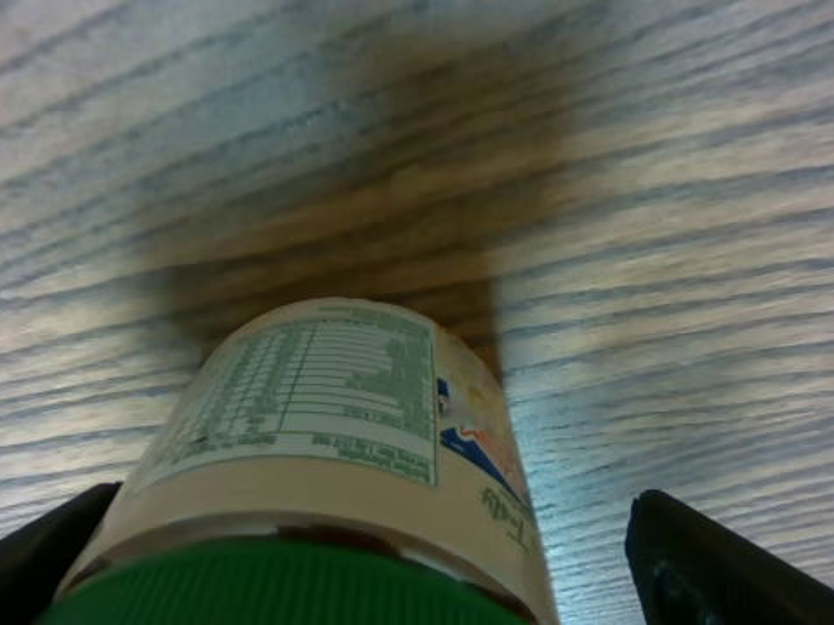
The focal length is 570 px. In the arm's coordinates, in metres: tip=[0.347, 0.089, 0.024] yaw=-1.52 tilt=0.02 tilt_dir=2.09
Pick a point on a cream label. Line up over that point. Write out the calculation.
Cream label: at (332, 410)
Spot straight below the gripper: (388, 413)
Error right in the image: about -0.007 m
Error up in the image: about 0.027 m
Image right, in the arm's axes = (cos(yaw), sin(yaw)) = (cos(-1.52), sin(-1.52)) = (0.051, -0.999)
Image up, in the arm's axes = (-sin(yaw), cos(yaw)) = (0.999, 0.051)
Move = error right * image right + error up * image up = -0.007 * (0.051, -0.999) + 0.027 * (0.999, 0.051) = (0.027, 0.008) m
Goal = tip + move = (0.347, 0.089) + (0.027, 0.008) = (0.374, 0.097) m
Length of the move = sqrt(0.027^2 + 0.008^2) = 0.028 m
Lined up already (within 0.02 m)? 0.028 >= 0.02, so no
